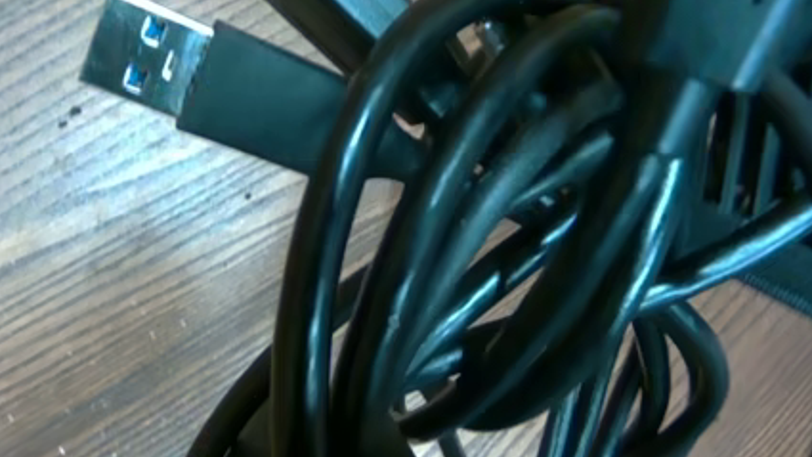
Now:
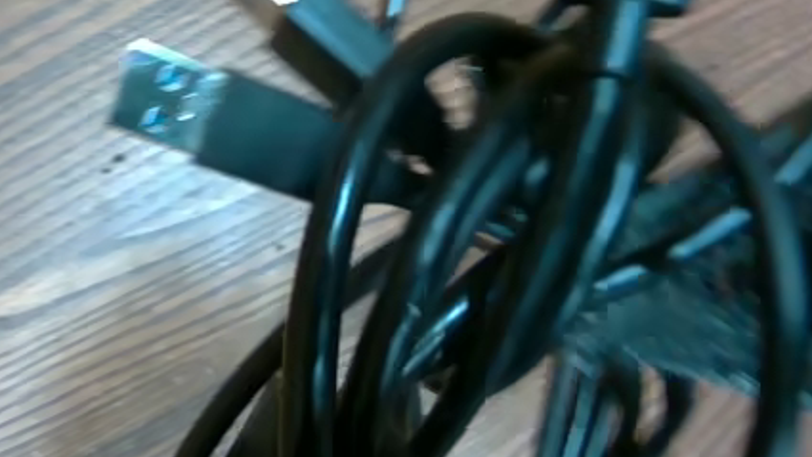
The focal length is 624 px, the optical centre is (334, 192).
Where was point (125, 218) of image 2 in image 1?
[86, 173]
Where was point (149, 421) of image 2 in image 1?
[126, 377]
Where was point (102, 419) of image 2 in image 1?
[76, 378]
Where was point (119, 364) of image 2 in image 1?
[90, 322]
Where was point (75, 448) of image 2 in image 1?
[50, 409]
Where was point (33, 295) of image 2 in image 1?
out of view
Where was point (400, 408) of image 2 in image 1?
on the gripper
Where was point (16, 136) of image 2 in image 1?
out of view
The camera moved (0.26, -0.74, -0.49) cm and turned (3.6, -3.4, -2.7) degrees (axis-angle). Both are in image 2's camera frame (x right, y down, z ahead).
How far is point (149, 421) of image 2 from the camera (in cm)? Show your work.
Match in image 1: (126, 377)
Lens distortion: small
Corrected for the turn = (126, 377) rotated by (-3.6, 3.4, 2.7) degrees = (153, 407)
Disparity in y = 407 - 421 = -14 px
Pixels from centre = 407 - 192 = 215 px
Depth = (focal length · move down - pixels from centre · move ahead) / disparity = (624 · (-0.74) - 215 · (-0.49)) / (-14) = (-461.76 - (-105.35)) / (-14) = -356.41 / (-14) = 25.5 cm
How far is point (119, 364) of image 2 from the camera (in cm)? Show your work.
Match in image 1: (90, 322)
Lens distortion: small
Corrected for the turn = (90, 322) rotated by (-3.6, 3.4, 2.7) degrees = (122, 349)
Disparity in y = 349 - 364 = -15 px
Pixels from centre = 349 - 192 = 157 px
Depth = (focal length · move down - pixels from centre · move ahead) / disparity = (624 · (-0.74) - 157 · (-0.49)) / (-15) = (-461.76 - (-76.93)) / (-15) = -384.83 / (-15) = 25.7 cm
